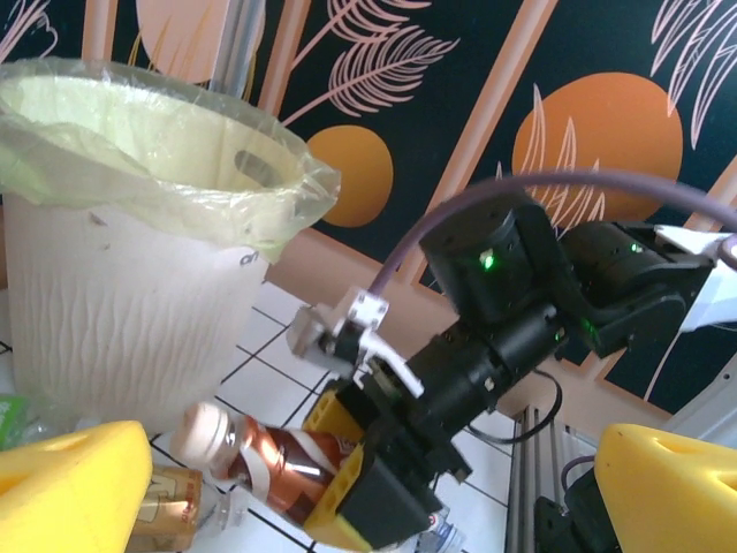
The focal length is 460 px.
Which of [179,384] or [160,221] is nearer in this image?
[160,221]

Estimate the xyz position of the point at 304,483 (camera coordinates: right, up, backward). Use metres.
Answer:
(-0.035, -0.116, -0.259)

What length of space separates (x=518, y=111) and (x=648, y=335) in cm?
49.7

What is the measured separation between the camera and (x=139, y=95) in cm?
50.2

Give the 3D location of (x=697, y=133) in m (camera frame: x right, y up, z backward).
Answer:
(0.451, 0.199, -0.614)

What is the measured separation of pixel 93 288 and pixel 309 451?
0.758ft

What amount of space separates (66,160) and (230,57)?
0.545 m

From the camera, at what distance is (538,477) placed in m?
0.659

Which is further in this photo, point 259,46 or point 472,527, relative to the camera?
point 259,46

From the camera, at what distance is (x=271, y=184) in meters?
0.519

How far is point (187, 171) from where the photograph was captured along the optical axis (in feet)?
1.839

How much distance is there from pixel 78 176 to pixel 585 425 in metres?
0.828

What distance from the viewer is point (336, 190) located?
1.529 feet

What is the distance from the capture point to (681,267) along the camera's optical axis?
0.268 m

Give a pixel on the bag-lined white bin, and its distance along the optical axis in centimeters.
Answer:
(127, 288), 37.0 centimeters

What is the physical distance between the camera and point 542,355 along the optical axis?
289 millimetres

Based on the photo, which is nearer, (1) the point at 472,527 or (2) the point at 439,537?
(2) the point at 439,537

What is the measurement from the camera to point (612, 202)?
67.5 cm
